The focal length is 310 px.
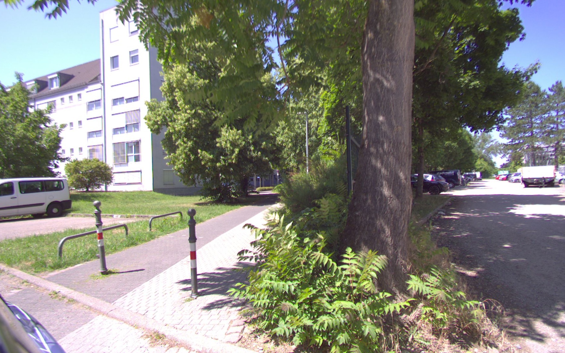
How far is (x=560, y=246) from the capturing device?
5.99 metres

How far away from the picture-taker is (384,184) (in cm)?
274

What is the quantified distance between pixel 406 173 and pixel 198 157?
53.0 ft

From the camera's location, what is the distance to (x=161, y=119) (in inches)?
721

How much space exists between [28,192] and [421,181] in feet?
63.9

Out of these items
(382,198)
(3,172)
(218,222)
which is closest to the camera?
(382,198)

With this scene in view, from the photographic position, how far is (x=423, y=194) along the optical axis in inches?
635

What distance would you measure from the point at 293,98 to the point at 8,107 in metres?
24.7

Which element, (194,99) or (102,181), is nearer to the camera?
(194,99)

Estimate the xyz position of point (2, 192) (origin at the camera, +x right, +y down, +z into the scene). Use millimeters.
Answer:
(-13272, 737, 15005)

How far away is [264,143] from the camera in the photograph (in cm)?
1849

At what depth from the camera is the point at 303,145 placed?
58.8 ft

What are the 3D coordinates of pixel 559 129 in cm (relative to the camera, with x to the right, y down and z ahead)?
(4741, -788, 5326)

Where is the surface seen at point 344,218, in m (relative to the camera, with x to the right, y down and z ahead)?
(1.02, 0.66, 5.16)

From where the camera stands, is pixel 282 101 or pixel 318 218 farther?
pixel 318 218

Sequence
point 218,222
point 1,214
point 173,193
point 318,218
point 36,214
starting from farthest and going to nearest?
point 173,193, point 36,214, point 1,214, point 218,222, point 318,218

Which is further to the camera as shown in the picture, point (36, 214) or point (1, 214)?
point (36, 214)

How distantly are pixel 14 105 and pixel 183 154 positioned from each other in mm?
12921

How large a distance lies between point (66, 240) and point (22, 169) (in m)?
16.5

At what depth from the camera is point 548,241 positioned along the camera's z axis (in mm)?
6369

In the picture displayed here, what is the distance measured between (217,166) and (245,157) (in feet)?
7.04

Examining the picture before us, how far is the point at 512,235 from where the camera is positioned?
7.06 meters

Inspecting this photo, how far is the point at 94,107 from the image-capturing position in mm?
35645
